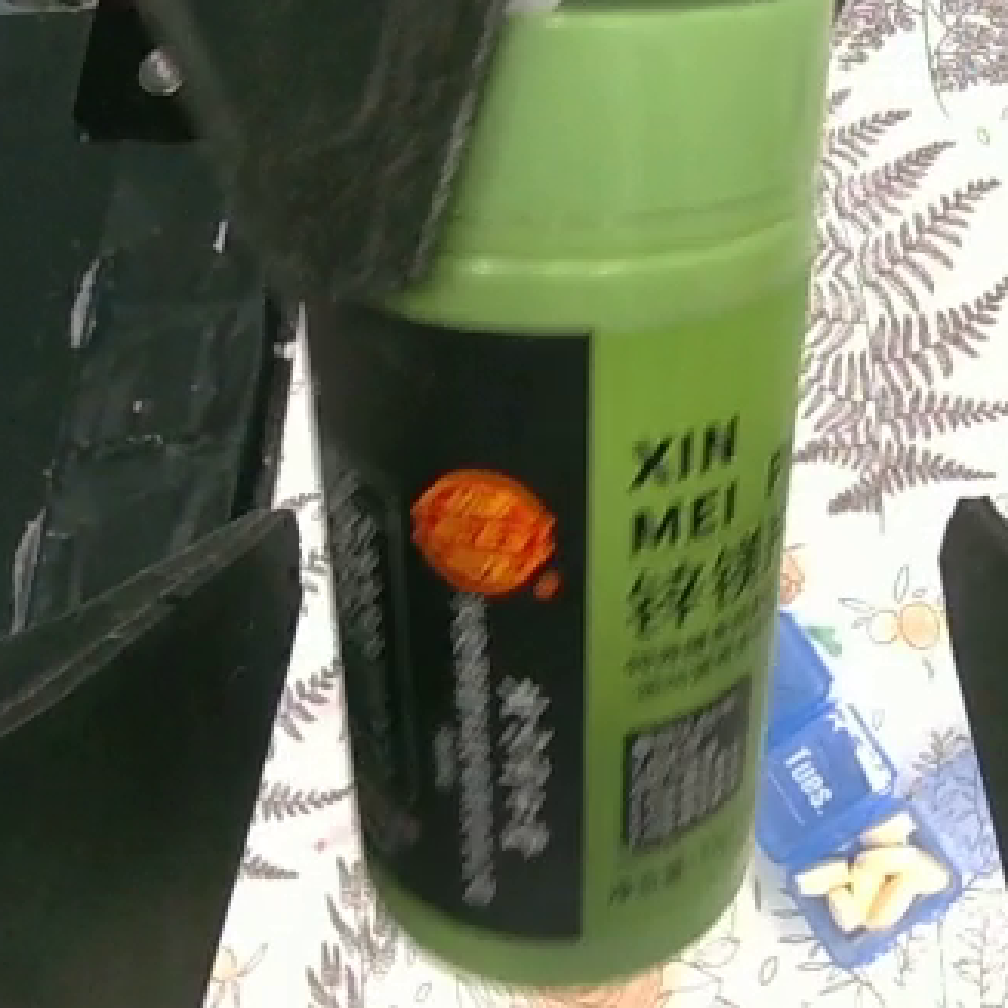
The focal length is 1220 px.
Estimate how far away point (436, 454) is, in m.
0.102
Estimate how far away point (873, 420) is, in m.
0.362
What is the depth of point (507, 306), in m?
0.094
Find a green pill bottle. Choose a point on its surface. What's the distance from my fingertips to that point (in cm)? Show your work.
Where the fingertips would meet: at (621, 539), depth ~ 14.9 cm
Green pill bottle: at (559, 423), depth ~ 9.9 cm
Forward = object depth - fingertip depth = 9.9 - 14.9 = -5.0 cm
Right of the fingertips ~ -0.5 cm
Down from the fingertips ~ -1.6 cm
Total distance = sqrt(forward**2 + right**2 + down**2) = sqrt((-5.0)**2 + (-0.5)**2 + (-1.6)**2) = 5.3 cm
